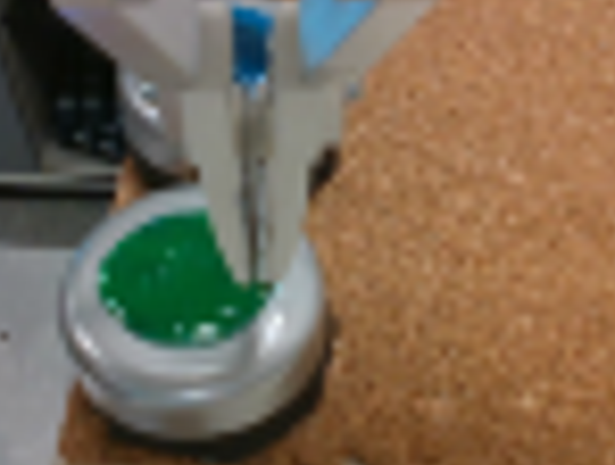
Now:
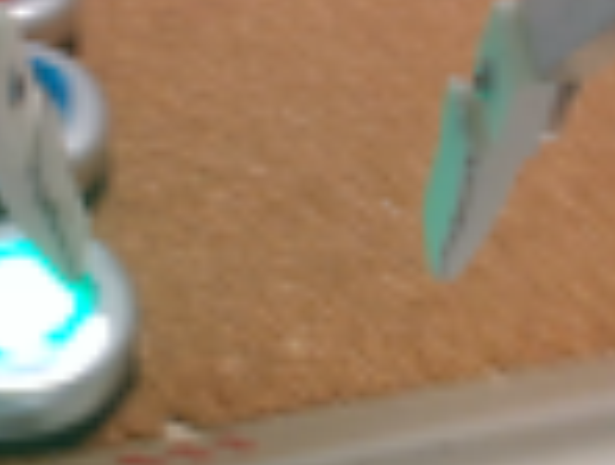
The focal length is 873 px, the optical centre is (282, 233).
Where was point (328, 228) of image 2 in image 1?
[597, 260]
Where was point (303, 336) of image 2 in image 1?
[540, 392]
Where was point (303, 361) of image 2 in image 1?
[534, 421]
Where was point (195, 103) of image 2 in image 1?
[455, 93]
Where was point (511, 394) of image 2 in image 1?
out of view
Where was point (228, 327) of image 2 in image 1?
[444, 360]
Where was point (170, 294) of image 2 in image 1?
[381, 308]
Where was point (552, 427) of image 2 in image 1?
out of view
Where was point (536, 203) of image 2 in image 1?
out of view
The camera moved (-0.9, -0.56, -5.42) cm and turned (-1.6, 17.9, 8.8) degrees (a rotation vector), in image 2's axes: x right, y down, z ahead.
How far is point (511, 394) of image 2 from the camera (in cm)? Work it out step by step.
In image 1: out of view, so can't triangulate
Depth ≈ 32.1 cm
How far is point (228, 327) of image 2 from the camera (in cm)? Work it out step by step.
In image 1: (444, 360)
Lens distortion: small
Without the rotation = (444, 360) rotated by (1.6, -17.9, -8.8) degrees = (185, 329)
Parallax in x = 185 − 228 = -43 px
Pixels from centre = 185 − 282 = -97 px
Depth = (focal length × move right − pixels from centre × move ahead) / parallax = (873 × (-0.9) − (-97) × (-5.42)) / (-43) = (-785.7 − 525.74) / (-43) = -1311.44 / (-43) = 30.5 cm
